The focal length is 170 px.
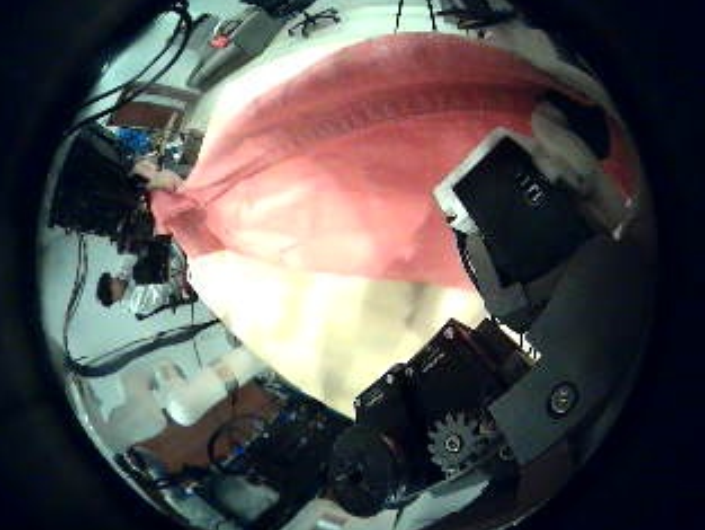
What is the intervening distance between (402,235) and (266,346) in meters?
0.375

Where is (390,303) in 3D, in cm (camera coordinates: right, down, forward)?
(5.2, 5.2, 22.5)

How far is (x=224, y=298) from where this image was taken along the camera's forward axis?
388mm

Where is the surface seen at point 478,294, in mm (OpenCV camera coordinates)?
(157, 37, 181)

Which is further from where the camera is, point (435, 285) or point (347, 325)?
point (347, 325)

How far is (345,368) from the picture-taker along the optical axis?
0.897 feet

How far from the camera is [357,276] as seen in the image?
0.775ft

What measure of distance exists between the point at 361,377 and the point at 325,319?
124mm

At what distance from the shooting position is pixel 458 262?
0.605 ft

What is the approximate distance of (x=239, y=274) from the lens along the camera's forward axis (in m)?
0.339

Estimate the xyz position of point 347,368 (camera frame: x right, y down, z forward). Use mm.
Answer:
(-7, 182, 271)

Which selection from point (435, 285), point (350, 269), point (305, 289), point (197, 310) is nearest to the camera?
point (435, 285)

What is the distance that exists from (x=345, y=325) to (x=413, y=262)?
0.461ft

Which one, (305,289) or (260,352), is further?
(260,352)

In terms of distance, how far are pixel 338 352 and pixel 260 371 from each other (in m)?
0.303

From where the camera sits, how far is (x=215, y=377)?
0.913ft

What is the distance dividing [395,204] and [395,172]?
0.039 metres

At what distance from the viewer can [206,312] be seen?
5.551 feet

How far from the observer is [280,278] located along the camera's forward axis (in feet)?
0.957

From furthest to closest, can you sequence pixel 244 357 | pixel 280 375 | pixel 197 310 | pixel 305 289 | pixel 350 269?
pixel 197 310 → pixel 280 375 → pixel 244 357 → pixel 305 289 → pixel 350 269

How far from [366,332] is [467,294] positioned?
0.494ft

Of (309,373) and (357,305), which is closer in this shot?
(357,305)

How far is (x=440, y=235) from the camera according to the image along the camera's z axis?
0.609 feet
